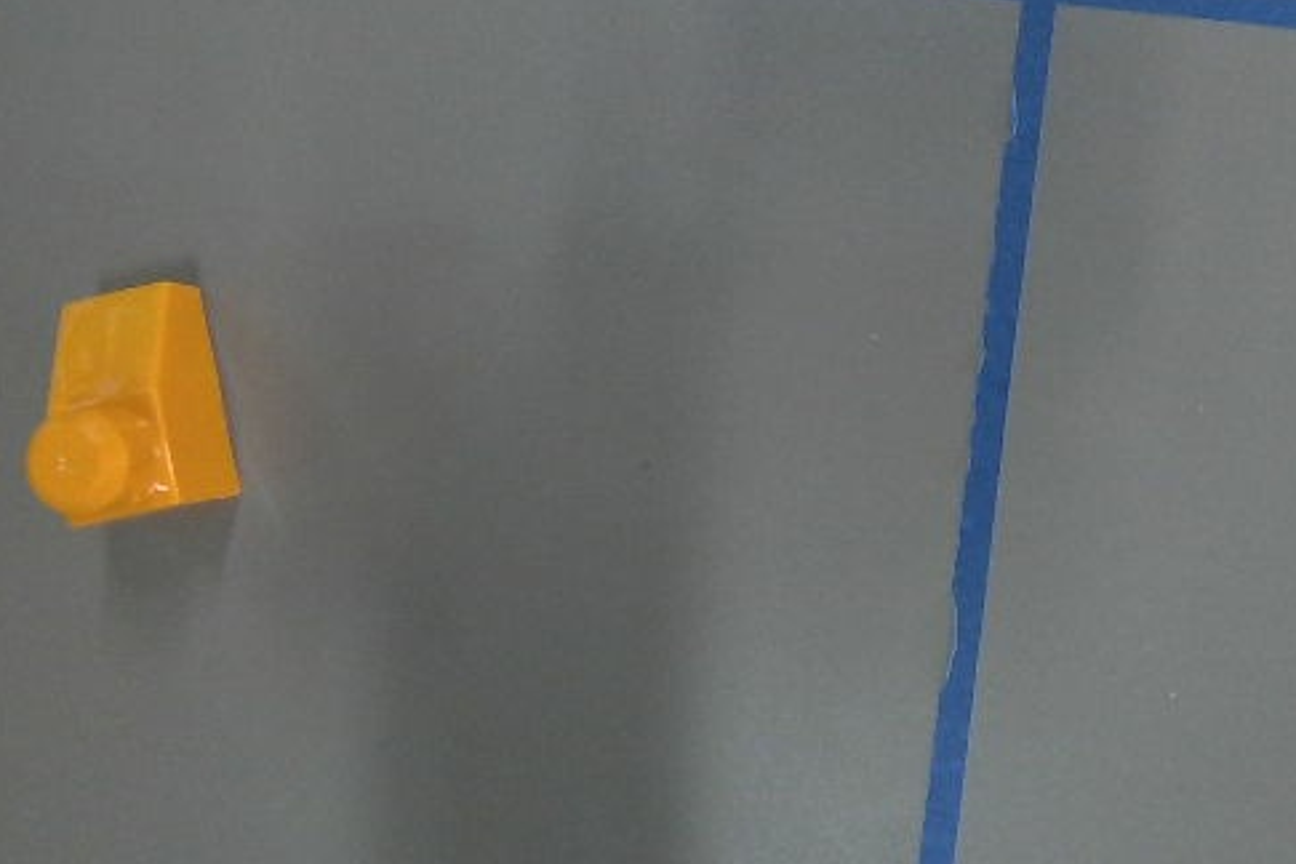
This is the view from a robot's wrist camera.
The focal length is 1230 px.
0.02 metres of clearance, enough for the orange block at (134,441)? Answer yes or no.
no
